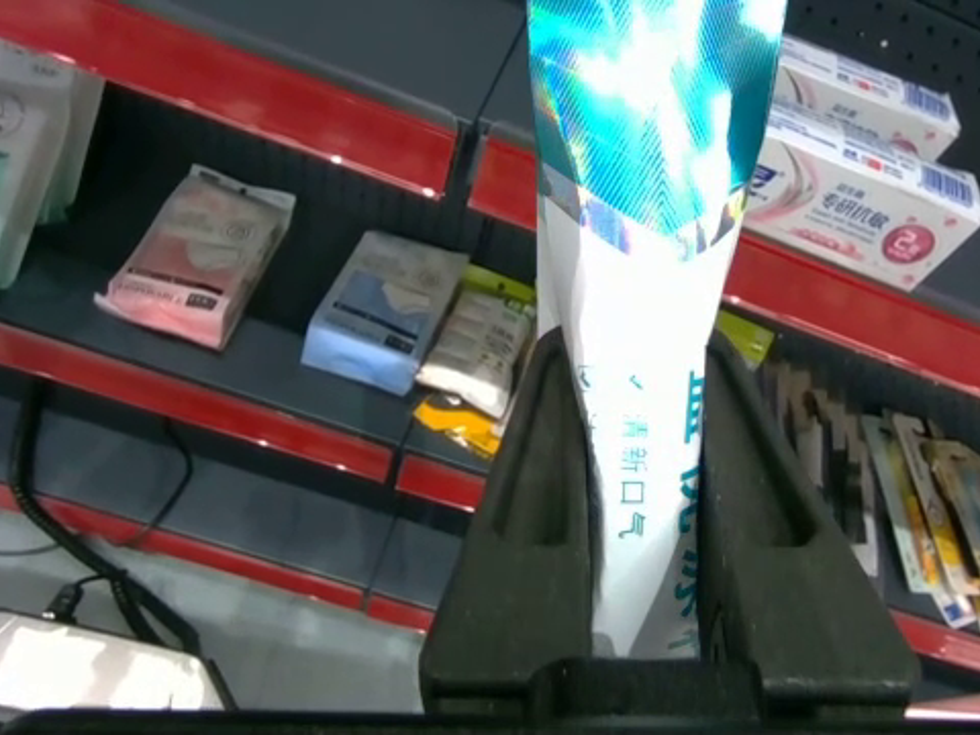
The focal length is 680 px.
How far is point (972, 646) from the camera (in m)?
0.79
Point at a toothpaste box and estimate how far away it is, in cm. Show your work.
Location: (864, 205)
Opposite edges: (839, 265), (885, 145)
Apparent span = sqrt((885 - 839)**2 + (265 - 145)**2) = 129 px
Real span ~ 6.9 cm
Depth = focal length * real span / apparent span = 680 * 6.9 / 129 = 36.4 cm
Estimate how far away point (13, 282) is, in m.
0.69
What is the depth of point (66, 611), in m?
0.89
